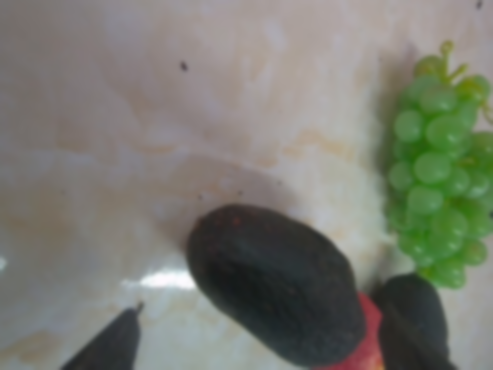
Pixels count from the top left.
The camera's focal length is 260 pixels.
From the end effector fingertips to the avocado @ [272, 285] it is fifteen millimetres.
